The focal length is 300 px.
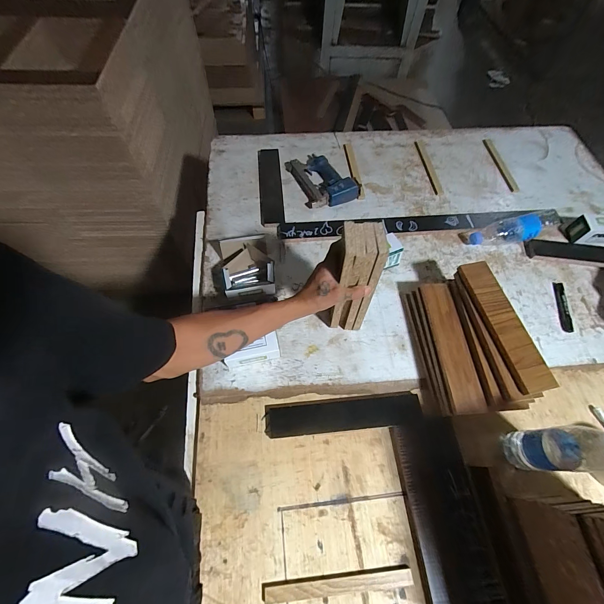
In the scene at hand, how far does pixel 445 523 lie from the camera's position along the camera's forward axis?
52.6 cm

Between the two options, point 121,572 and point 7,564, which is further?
point 121,572

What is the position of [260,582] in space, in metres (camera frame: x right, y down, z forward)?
(-0.066, 0.448, 0.484)

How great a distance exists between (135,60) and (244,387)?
39.55 inches

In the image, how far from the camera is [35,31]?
0.857 m

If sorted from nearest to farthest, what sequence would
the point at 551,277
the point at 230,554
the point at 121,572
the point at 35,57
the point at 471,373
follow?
the point at 121,572 < the point at 230,554 < the point at 471,373 < the point at 551,277 < the point at 35,57

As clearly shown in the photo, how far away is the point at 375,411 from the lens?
0.591m

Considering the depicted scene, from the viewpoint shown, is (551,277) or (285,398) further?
(551,277)

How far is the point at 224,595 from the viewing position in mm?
475

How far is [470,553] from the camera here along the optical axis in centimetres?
50.5

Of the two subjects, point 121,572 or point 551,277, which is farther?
point 551,277

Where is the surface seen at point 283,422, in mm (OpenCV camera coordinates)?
(-37, 234, 588)

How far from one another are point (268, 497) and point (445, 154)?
1102 mm

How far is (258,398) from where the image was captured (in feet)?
2.004

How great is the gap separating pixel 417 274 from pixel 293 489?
0.560 meters

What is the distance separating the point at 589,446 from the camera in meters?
0.476

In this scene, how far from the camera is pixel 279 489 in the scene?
54.3 centimetres

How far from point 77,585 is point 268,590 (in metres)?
0.419

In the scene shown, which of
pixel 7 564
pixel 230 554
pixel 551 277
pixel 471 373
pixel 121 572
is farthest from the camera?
pixel 551 277

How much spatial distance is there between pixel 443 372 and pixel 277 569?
45.0 centimetres

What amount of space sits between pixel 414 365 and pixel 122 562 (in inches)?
22.65

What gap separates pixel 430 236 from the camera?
82.2 cm

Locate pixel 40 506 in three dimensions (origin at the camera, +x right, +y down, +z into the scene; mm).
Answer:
(-148, 116, 172)
